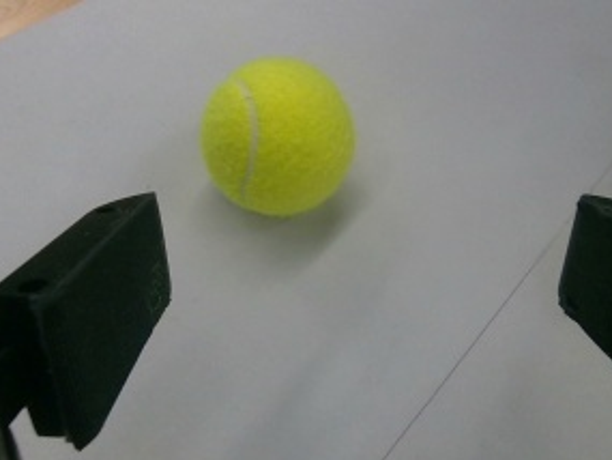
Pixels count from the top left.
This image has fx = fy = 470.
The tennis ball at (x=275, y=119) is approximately 6.1 centimeters in width.
